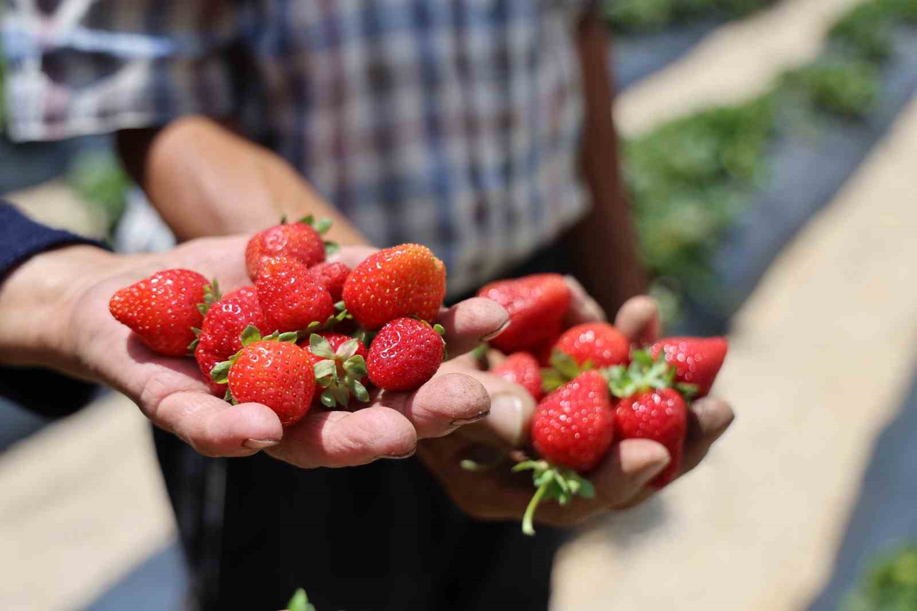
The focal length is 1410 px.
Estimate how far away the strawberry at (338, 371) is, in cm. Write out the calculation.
Endpoints: (338, 333), (338, 409)
Physical span ≈ 3.0 cm
Span in the image = 409 - 333 = 76 px
Distance = focal length · physical span / span in the image = 1410 · 3.0 / 76 = 55.7 cm
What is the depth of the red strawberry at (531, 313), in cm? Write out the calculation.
Endpoints: (477, 294), (573, 294)
Physical span ≈ 4.4 cm
Span in the image = 573 - 477 = 96 px
Distance = focal length · physical span / span in the image = 1410 · 4.4 / 96 = 64.6 cm
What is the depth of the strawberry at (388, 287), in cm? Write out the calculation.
Endpoints: (343, 287), (446, 287)
Physical span ≈ 4.1 cm
Span in the image = 446 - 343 = 103 px
Distance = focal length · physical span / span in the image = 1410 · 4.1 / 103 = 56.1 cm
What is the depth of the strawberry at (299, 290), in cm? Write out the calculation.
Endpoints: (257, 298), (332, 299)
Physical span ≈ 3.0 cm
Span in the image = √((332 - 257)² + (299 - 298)²) = 75 px
Distance = focal length · physical span / span in the image = 1410 · 3.0 / 75 = 56.4 cm
